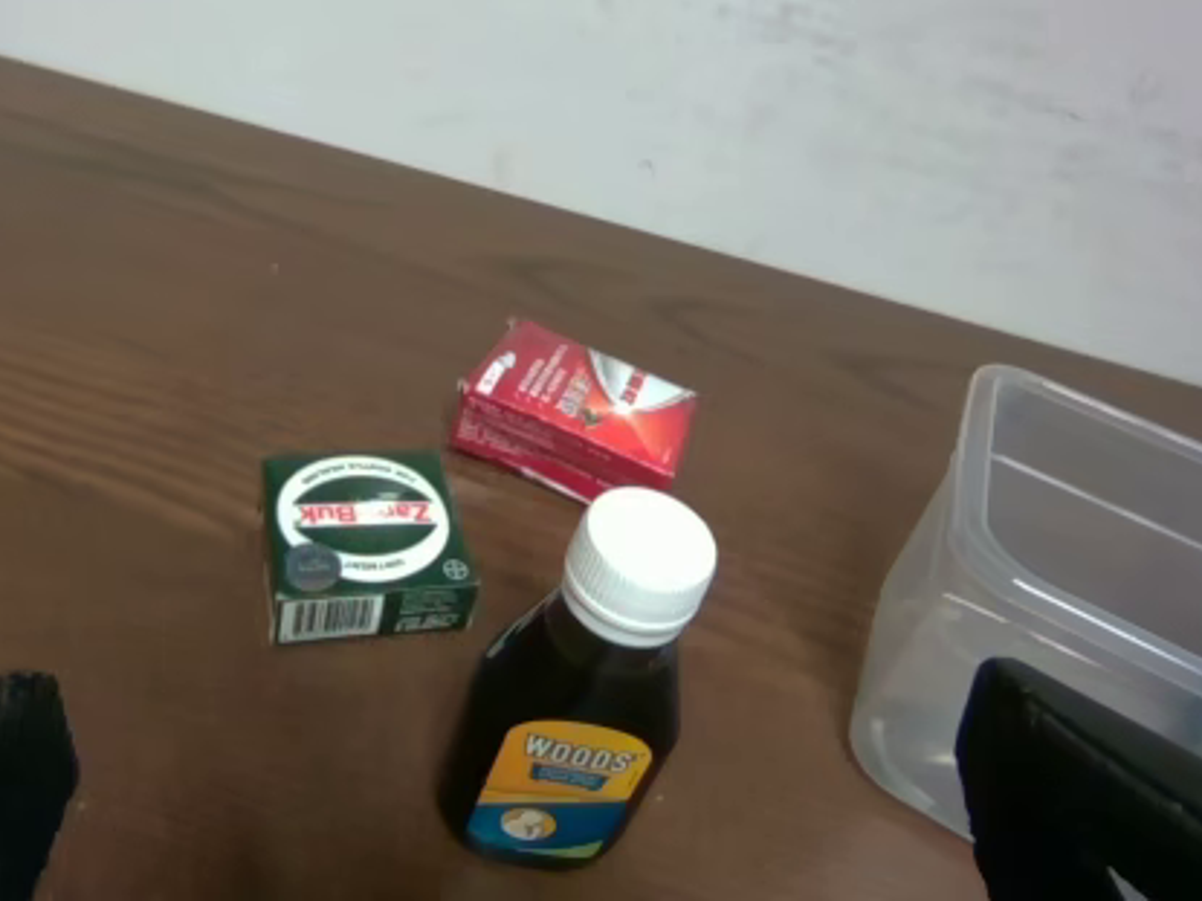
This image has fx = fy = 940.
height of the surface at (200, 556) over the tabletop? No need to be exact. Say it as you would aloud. Zero centimetres.
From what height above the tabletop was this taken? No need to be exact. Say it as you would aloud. Twenty-four centimetres.
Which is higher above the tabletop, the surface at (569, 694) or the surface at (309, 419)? The surface at (569, 694).
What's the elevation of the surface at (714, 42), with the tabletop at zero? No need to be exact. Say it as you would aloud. Thirteen centimetres.
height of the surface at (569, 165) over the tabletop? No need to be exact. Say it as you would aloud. Three centimetres.
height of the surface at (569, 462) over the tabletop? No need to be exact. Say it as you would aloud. Two centimetres.
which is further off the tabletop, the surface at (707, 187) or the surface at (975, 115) The surface at (975, 115).
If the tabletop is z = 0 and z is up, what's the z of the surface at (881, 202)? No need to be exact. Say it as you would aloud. Six centimetres.
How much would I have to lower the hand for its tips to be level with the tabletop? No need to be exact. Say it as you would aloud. Sixteen centimetres.
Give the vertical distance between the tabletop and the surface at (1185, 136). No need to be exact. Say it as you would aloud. Fourteen centimetres.
